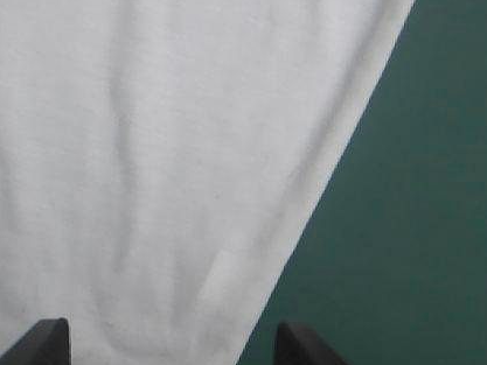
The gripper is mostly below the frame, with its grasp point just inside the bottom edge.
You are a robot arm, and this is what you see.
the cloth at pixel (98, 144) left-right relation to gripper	Left
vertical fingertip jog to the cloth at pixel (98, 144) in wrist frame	2 cm up
